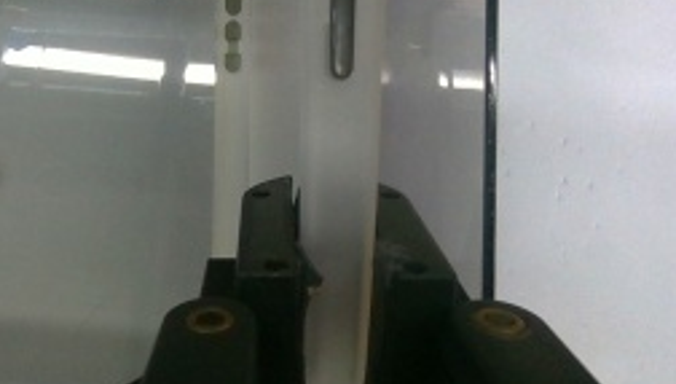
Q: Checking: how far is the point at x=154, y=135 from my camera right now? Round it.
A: 17 centimeters.
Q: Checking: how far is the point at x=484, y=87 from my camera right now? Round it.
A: 19 centimeters.
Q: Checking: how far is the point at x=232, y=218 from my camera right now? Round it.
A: 17 centimeters.
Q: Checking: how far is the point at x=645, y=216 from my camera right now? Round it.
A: 19 centimeters.
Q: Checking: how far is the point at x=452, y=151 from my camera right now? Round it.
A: 18 centimeters.
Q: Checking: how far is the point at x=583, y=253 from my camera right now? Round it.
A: 18 centimeters.
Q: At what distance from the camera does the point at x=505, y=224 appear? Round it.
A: 18 centimeters.
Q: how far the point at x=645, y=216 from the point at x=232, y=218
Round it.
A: 12 centimeters.
